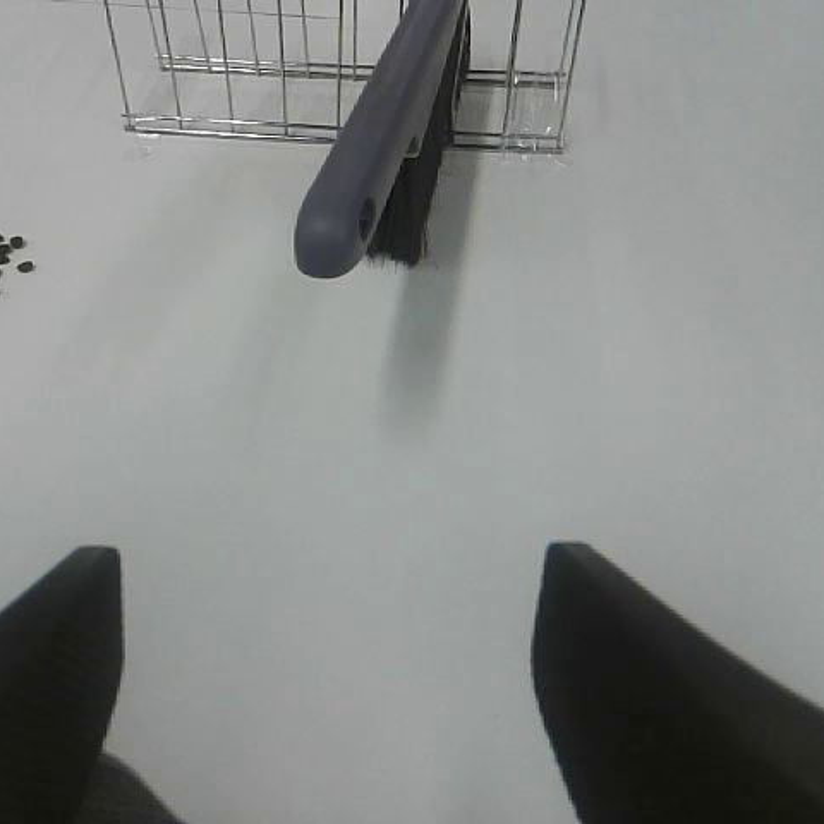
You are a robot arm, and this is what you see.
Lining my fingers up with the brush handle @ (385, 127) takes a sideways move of 1.2in right.
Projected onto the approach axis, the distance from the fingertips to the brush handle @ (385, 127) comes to 11.1in.
